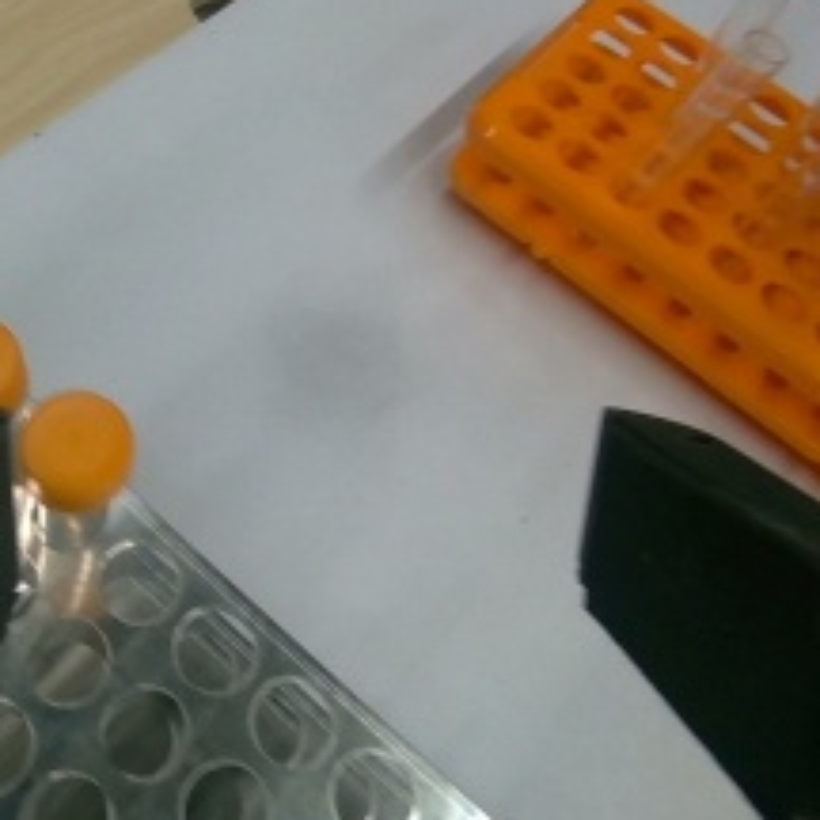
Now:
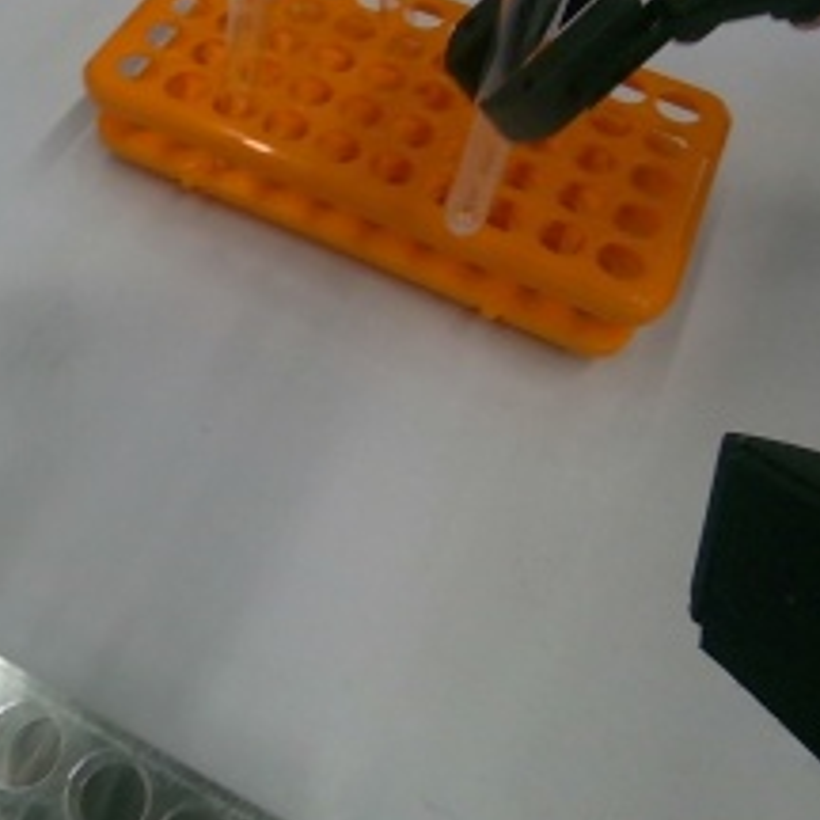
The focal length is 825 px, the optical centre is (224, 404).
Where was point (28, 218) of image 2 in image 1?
[356, 239]
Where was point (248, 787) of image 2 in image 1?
out of view
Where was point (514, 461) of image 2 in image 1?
out of view
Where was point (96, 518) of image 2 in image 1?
[406, 583]
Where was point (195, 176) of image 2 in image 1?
[550, 246]
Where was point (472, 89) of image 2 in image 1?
moved
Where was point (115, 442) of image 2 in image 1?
[429, 505]
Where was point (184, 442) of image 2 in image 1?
[498, 523]
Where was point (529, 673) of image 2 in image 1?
out of view
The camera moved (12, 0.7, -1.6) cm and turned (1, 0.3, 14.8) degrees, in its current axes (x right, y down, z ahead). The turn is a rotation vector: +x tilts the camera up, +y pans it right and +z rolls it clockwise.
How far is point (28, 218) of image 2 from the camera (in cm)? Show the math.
Match in image 1: (356, 239)
Lens distortion: small
Corrected for the turn = (356, 239) rotated by (-1, -0.3, -14.8) degrees = (307, 226)
Parallax in x = 307 - 28 = 279 px
Pixels from centre = 307 - 224 = 83 px
Depth = (focal length · move right - pixels from centre · move ahead) / parallax = (825 · 12 - 83 · (-1.6)) / 279 = (9900 - (-132.8)) / 279 = 10032.8 / 279 = 36.0 cm
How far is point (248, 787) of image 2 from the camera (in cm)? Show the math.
Match in image 1: out of view, so can't triangulate
Estimated depth ≈ 25.4 cm
